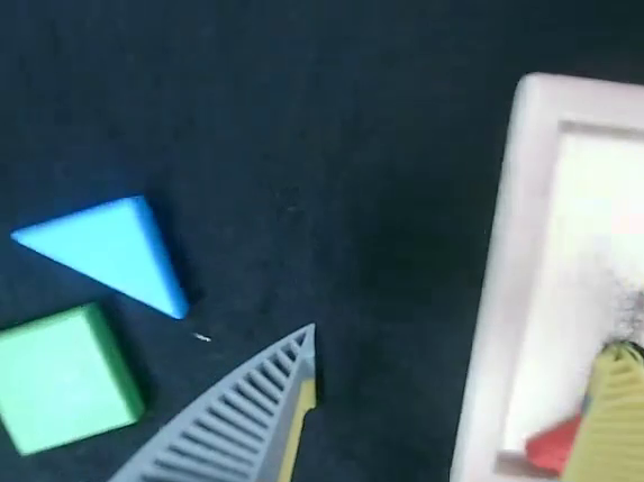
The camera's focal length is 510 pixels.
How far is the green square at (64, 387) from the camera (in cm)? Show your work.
True span ≈ 3.6 cm
Opposite edges: (42, 318), (81, 439)
Span in the image = √((81 - 42)² + (439 - 318)²) = 127 px
Distance from the camera = focal length × true span / span in the image = 510 × 3.6 / 127 = 14.5 cm
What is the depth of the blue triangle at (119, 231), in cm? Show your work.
True span ≈ 2.5 cm
Opposite edges: (96, 280), (136, 196)
Span in the image = √((136 - 96)² + (280 - 196)²) = 93 px
Distance from the camera = focal length × true span / span in the image = 510 × 2.5 / 93 = 13.7 cm
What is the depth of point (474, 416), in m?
0.145
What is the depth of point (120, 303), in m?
0.144
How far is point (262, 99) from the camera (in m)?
0.132
